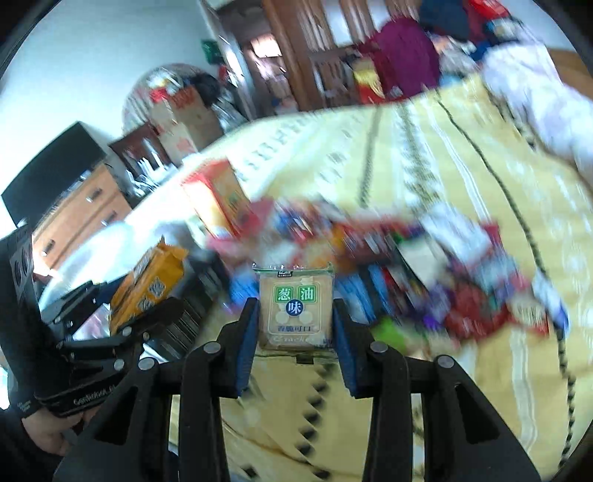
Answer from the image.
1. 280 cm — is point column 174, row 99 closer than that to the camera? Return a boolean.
True
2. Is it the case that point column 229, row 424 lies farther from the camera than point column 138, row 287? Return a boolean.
True
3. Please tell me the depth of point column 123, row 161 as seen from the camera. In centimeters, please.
131.0 cm.
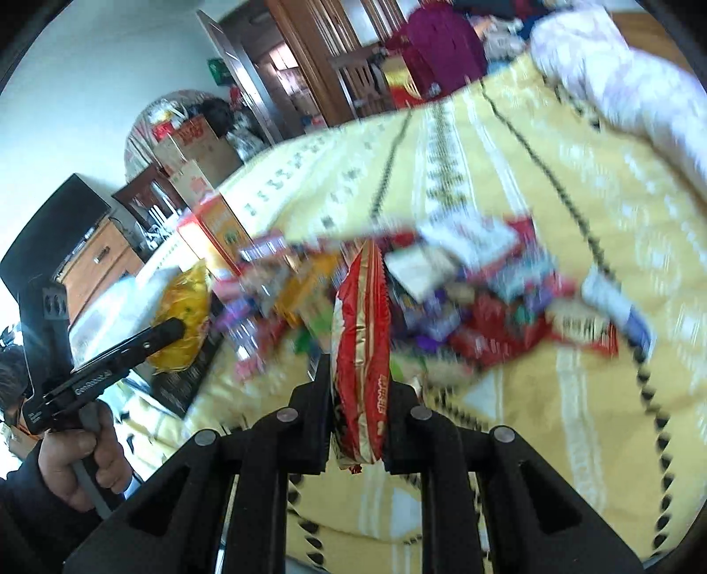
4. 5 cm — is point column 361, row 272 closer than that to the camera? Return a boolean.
False
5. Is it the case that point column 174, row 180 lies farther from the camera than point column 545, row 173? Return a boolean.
True
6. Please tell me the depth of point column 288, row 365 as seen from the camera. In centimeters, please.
31.2 cm.
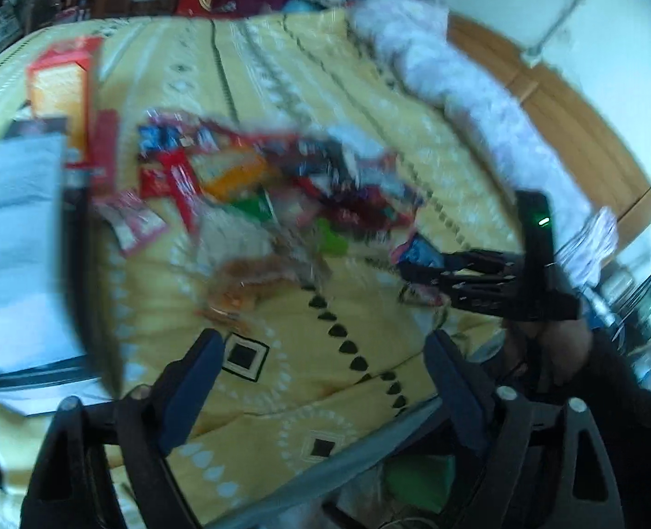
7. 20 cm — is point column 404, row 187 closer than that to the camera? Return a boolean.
False
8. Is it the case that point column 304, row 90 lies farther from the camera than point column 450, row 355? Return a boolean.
True
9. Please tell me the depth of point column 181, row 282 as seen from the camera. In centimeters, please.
23.1 cm.
